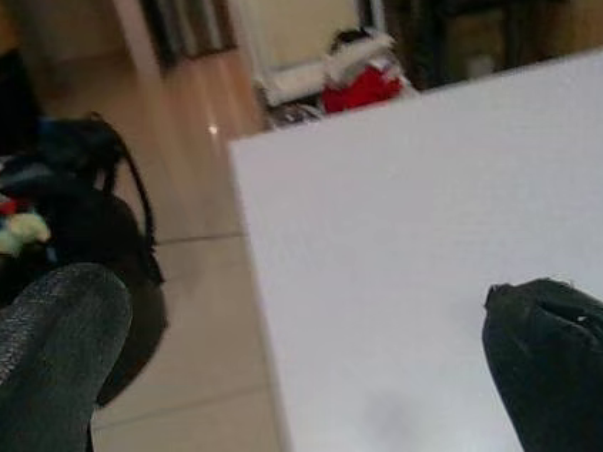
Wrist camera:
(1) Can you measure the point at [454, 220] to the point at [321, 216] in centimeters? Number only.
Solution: 9.6
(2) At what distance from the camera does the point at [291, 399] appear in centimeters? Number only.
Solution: 29.0
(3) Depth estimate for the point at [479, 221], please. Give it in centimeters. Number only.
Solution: 40.2
